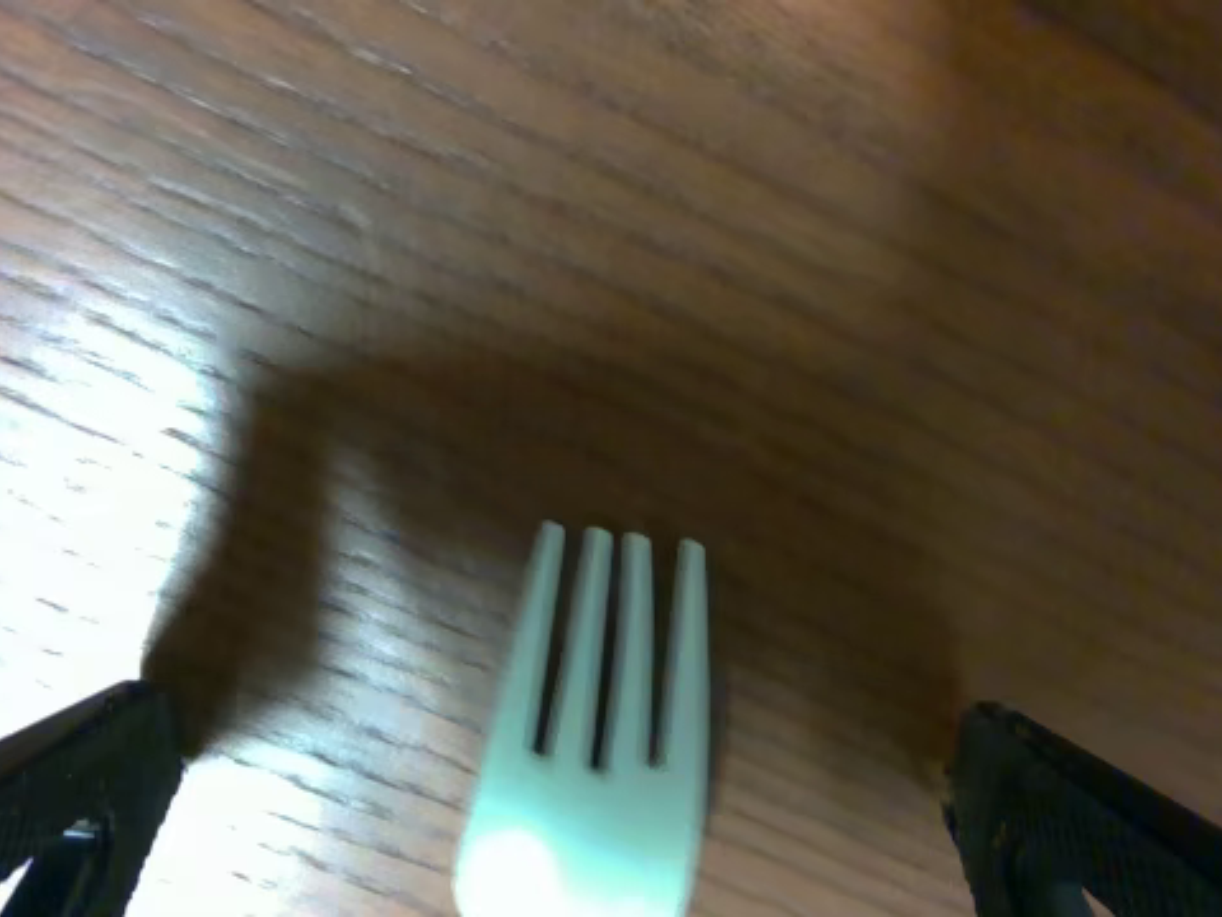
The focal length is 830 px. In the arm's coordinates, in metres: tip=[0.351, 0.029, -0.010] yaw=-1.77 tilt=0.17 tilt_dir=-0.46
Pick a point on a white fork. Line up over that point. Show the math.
White fork: at (581, 836)
Spot straight below the gripper: (553, 758)
Offset right in the image ≈ 0.002 m
Offset up in the image ≈ -0.006 m
Image right, in the arm's axes = (cos(yaw), sin(yaw)) = (cos(-1.77), sin(-1.77)) = (-0.198, -0.980)
Image up, in the arm's axes = (-sin(yaw), cos(yaw)) = (0.980, -0.198)
Move = offset right × image right + offset up × image up = 0.002 × (-0.198, -0.980) + (-0.006) × (0.980, -0.198) = (-0.006, -0.001) m
New position = tip + move = (0.351, 0.029) + (-0.006, -0.001) = (0.345, 0.028) m
Length of the move = √((-0.006)² + (-0.001)²) = 0.006 m
Lined up before the move (within 0.02 m)? 0.006 < 0.02, so yes
